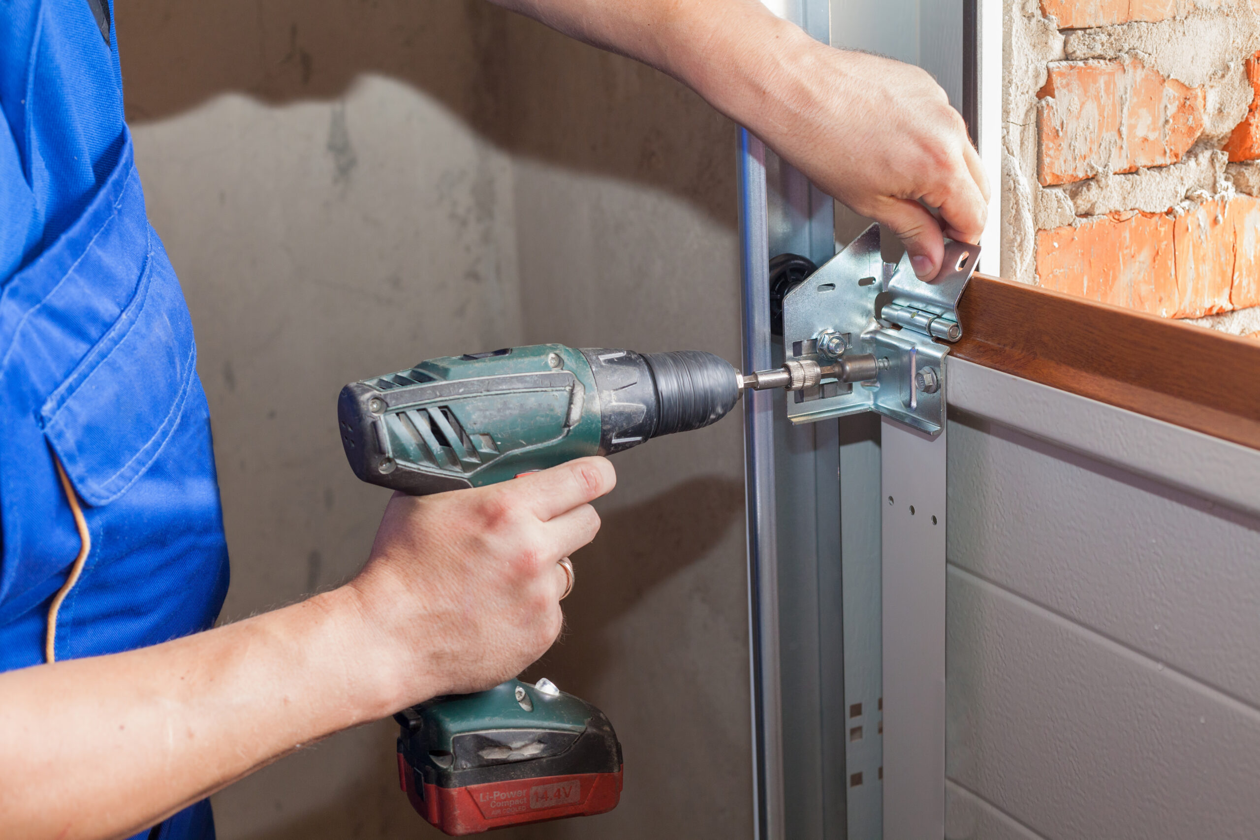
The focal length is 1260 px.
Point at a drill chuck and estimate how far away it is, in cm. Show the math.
Location: (659, 393)
Edge pixels: (600, 401), (739, 383)
Apparent span = √((739 − 600)² + (401 − 383)²) = 140 px
Actual span ≈ 7.7 cm
Distance = focal length × actual span / apparent span = 1260 × 7.7 / 140 = 69.3 cm
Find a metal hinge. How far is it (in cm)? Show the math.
Location: (873, 335)
Edge pixels: (788, 416), (972, 244)
Apparent span = √((972 − 788)² + (416 − 244)²) = 252 px
Actual span ≈ 14.8 cm
Distance = focal length × actual span / apparent span = 1260 × 14.8 / 252 = 74.0 cm
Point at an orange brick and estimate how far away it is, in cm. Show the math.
Location: (1113, 120)
Edge pixels: (1038, 129), (1202, 108)
Apparent span = √((1202 − 1038)² + (129 − 108)²) = 165 px
Actual span ≈ 10.0 cm
Distance = focal length × actual span / apparent span = 1260 × 10.0 / 165 = 76.4 cm
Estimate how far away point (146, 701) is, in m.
0.523
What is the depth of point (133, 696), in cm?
52.2
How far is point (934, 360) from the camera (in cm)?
70.5
